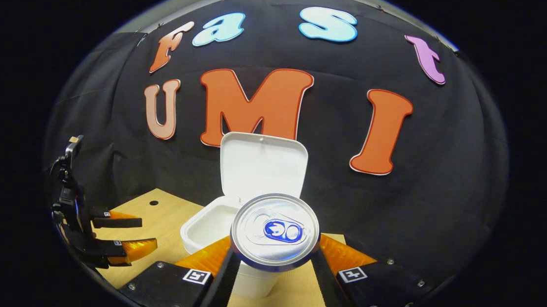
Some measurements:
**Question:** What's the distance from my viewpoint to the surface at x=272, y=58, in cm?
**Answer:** approximately 37.1 cm

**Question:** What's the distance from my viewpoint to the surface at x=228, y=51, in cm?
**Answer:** approximately 38.7 cm

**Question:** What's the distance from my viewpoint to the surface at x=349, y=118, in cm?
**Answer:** approximately 37.9 cm

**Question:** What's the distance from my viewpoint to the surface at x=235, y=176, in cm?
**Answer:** approximately 33.8 cm

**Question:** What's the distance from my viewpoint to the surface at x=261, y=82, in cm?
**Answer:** approximately 40.0 cm

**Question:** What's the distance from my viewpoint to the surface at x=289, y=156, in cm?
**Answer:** approximately 29.5 cm

